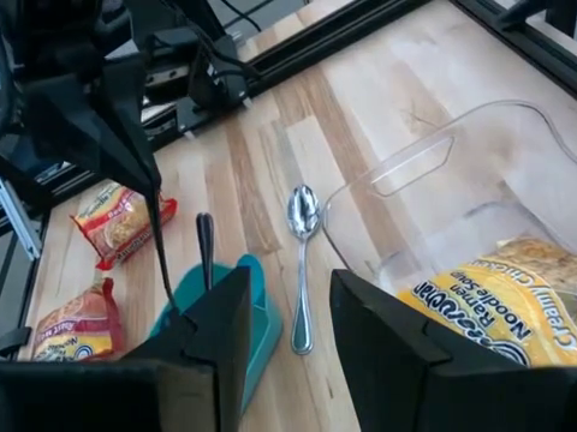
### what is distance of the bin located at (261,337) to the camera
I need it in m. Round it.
0.36 m

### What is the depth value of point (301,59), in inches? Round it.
23 in

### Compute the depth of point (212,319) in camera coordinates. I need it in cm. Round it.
7 cm

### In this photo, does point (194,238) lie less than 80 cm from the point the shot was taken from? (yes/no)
yes

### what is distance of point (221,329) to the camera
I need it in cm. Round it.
7 cm

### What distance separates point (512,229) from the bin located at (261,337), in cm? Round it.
24 cm

